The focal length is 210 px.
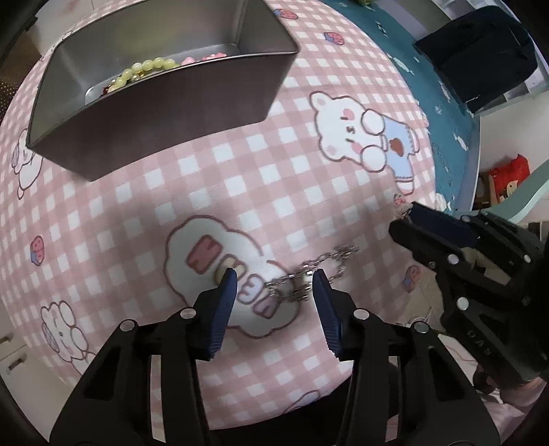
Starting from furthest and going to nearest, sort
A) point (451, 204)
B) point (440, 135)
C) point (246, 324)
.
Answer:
point (440, 135)
point (451, 204)
point (246, 324)

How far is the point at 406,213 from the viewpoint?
12.7cm

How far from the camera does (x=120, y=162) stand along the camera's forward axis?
104 mm

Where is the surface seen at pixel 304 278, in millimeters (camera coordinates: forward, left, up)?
(138, -20, -39)

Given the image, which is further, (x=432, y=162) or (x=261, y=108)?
(x=432, y=162)

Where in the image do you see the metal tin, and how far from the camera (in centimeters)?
(164, 106), 7.9 centimeters

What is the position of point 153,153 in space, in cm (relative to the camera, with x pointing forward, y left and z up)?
(11.6, 8.0, 4.4)

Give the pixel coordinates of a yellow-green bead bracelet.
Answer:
(146, 67)

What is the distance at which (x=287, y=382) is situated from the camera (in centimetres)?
12.9

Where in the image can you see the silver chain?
(310, 270)

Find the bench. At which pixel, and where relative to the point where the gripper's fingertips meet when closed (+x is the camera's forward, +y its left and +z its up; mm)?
(240,178), offset (1, 22, 62)

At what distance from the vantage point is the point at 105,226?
0.343ft

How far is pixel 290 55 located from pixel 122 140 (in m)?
0.10

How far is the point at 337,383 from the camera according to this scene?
0.14 meters

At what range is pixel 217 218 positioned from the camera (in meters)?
0.13

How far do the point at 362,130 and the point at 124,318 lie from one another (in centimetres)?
23.6

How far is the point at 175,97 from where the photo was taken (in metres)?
0.08

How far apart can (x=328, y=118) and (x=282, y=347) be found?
17.9 cm

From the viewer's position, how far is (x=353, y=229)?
0.15 metres

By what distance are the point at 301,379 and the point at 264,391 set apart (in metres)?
0.03

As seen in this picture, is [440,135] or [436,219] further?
[440,135]
